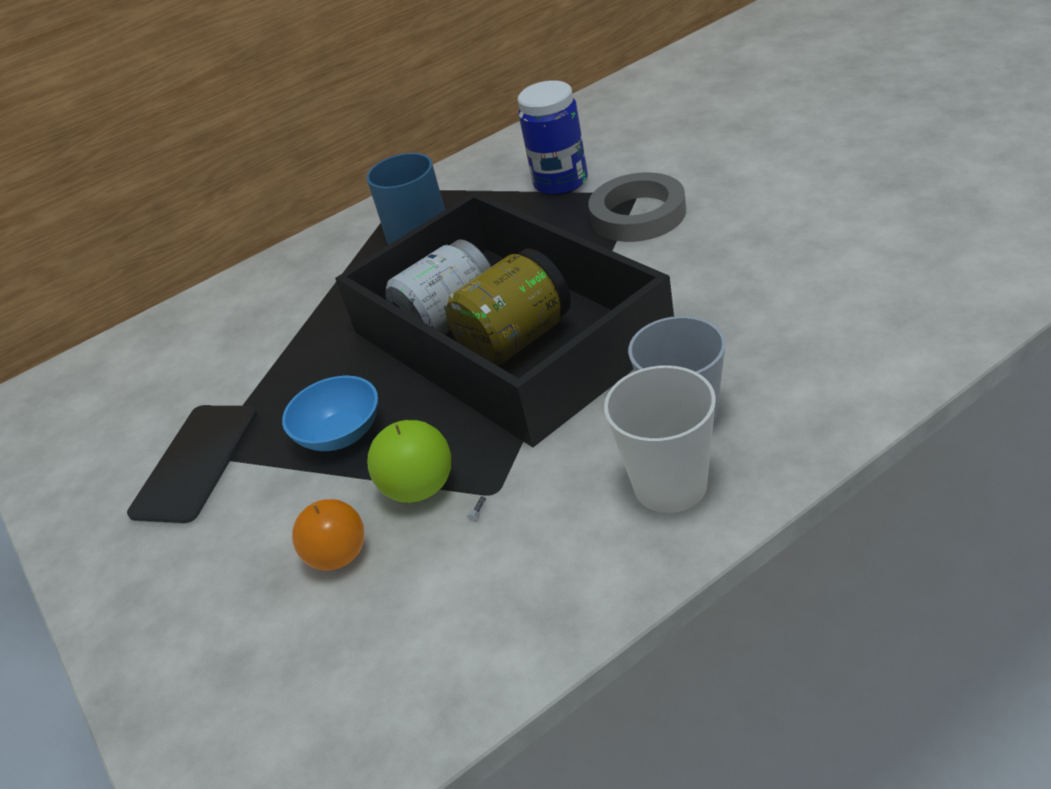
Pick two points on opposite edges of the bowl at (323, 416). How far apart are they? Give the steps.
Physical span ≈ 9.4 cm
Edge pixels: (285, 429), (376, 399)
Span in the image = √((376 − 285)² + (429 − 399)²) = 96 px
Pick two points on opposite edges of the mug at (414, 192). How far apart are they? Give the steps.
Physical span ≈ 7.8 cm
Edge pixels: (375, 205), (437, 185)
Span in the image = √((437 − 375)² + (205 − 185)²) = 65 px
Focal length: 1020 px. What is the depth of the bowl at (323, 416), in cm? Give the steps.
Distance from the camera = focal length × physical span ÷ span in the image = 1020 × 9.4 ÷ 96 = 99.9 cm
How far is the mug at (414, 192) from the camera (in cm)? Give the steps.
Distance from the camera = focal length × physical span ÷ span in the image = 1020 × 7.8 ÷ 65 = 122.4 cm
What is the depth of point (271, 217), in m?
1.511
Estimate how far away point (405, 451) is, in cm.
88.0
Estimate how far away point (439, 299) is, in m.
1.046
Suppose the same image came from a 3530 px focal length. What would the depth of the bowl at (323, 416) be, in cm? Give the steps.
Distance from the camera = focal length × physical span ÷ span in the image = 3530 × 9.4 ÷ 96 = 345.6 cm
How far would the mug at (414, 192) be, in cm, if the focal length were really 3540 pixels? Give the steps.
Distance from the camera = focal length × physical span ÷ span in the image = 3540 × 7.8 ÷ 65 = 424.8 cm
